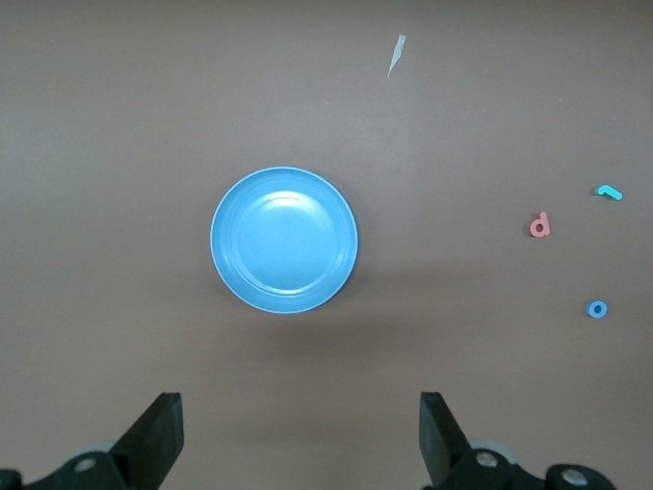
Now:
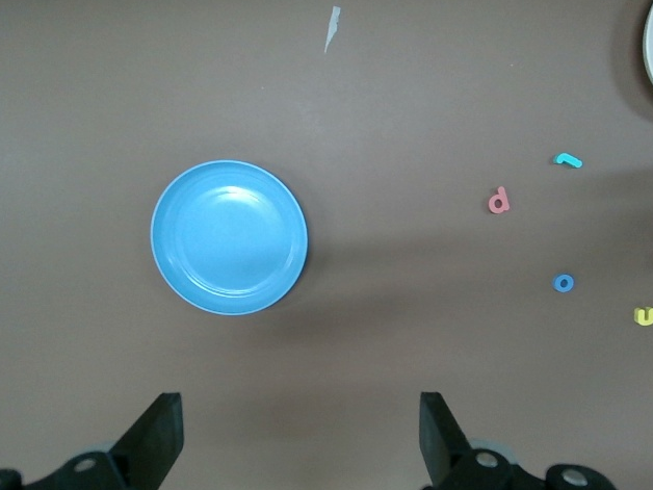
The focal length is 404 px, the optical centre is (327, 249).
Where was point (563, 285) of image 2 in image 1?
[596, 311]
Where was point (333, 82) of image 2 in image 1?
[393, 103]
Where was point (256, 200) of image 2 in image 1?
[311, 206]
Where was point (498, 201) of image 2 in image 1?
[539, 225]
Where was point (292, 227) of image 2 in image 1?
[343, 234]
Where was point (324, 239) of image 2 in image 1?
[372, 248]
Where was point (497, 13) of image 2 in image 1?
[550, 51]
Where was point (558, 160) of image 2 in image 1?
[600, 191]
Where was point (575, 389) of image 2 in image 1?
[603, 415]
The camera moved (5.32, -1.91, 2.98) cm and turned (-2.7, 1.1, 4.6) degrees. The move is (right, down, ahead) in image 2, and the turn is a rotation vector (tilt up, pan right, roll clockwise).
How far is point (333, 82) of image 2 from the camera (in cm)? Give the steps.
In image 1: (393, 103)
Lens distortion: small
With the camera's turn undone = (393, 103) rotated by (2.7, -1.1, -4.6) degrees = (373, 77)
Parallax in x = 373 − 333 = 40 px
Pixels from centre = 373 − 327 = 46 px
Depth = (focal length × move right − pixels from centre × move ahead) ÷ parallax = (404 × 5.32 − 46 × 2.98) ÷ 40 = (2149.28 − 137.08) ÷ 40 = 2012.2 ÷ 40 = 50.3 cm
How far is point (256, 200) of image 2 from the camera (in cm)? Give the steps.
In image 1: (311, 206)
Lens distortion: small
With the camera's turn undone = (311, 206) rotated by (2.7, -1.1, -4.6) degrees = (299, 188)
Parallax in x = 299 − 256 = 43 px
Pixels from centre = 299 − 327 = -28 px
Depth = (focal length × move right − pixels from centre × move ahead) ÷ parallax = (404 × 5.32 − (-28) × 2.98) ÷ 43 = (2149.28 − (-83.44)) ÷ 43 = 2232.72 ÷ 43 = 51.9 cm
